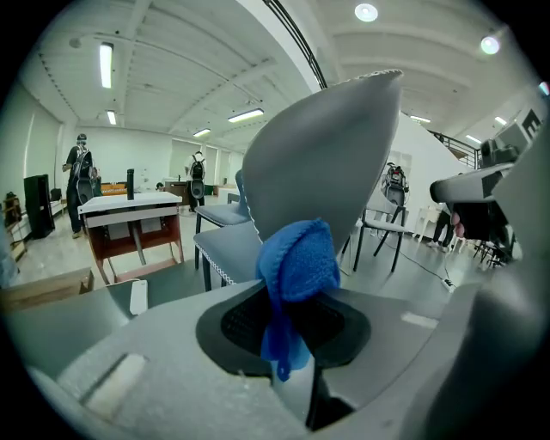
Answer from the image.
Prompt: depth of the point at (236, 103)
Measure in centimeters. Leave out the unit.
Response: 256.3

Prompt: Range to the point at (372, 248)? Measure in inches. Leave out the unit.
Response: 60.5

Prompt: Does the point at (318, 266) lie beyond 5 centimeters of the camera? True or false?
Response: true

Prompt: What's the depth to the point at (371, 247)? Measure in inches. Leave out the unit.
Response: 63.0

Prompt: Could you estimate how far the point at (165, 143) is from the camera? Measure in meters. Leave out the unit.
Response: 3.958

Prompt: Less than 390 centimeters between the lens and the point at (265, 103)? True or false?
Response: true

